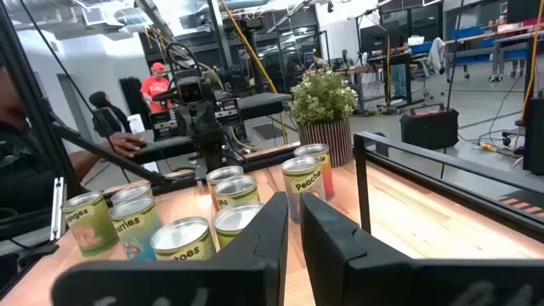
jaw tip to the cans distance:
11.9 inches
